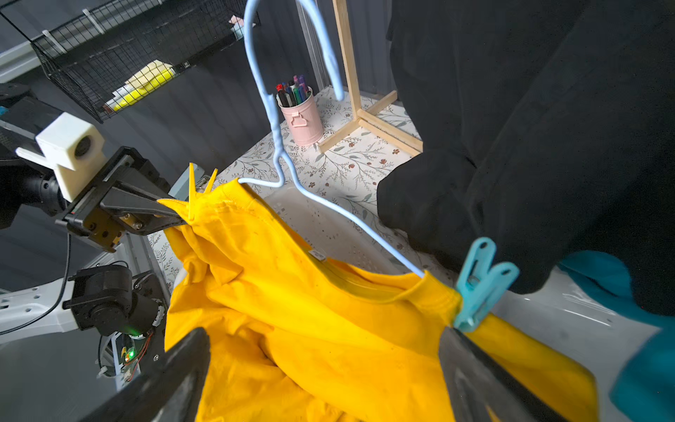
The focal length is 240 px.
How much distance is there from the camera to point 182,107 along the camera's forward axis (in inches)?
24.17

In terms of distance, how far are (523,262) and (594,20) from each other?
0.162 m

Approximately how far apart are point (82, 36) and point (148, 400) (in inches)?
25.52

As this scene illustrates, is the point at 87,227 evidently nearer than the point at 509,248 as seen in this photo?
No

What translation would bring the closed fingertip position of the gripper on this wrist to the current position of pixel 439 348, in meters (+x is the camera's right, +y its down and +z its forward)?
(0.046, 0.004, 0.002)

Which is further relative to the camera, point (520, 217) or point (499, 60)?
point (499, 60)

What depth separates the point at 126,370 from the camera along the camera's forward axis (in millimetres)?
416

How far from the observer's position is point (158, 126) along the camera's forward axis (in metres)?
0.598

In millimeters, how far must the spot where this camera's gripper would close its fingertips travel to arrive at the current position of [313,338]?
219

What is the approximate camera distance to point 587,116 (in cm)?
13.1

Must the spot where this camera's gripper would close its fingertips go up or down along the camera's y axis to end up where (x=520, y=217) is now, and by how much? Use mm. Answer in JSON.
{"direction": "up", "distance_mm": 43}

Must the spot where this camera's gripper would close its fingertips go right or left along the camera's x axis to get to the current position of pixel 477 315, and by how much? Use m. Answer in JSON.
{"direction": "right", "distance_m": 0.084}

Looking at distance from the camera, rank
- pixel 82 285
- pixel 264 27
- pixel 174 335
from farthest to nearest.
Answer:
pixel 264 27, pixel 82 285, pixel 174 335

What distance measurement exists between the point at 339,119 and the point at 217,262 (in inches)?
20.26

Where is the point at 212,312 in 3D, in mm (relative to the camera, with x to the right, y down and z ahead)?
(-159, 136, 327)

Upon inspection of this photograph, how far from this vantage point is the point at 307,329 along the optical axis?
288 mm

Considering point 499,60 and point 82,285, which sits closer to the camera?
point 499,60

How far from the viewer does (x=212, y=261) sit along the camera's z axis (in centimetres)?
33.2

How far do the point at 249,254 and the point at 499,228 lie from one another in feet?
0.825

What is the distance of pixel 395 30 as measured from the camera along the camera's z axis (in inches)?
15.49

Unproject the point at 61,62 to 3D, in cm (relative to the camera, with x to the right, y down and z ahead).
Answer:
(-49.3, -25.1, 43.5)

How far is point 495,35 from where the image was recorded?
0.211 m

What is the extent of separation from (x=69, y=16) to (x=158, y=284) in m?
0.500

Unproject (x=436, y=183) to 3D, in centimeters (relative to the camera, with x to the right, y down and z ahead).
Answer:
(18.9, -3.8, 40.9)

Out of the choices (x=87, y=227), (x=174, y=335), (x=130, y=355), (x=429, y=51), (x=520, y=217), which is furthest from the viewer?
(x=130, y=355)

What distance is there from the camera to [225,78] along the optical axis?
649mm

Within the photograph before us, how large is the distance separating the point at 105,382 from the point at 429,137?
2.302ft
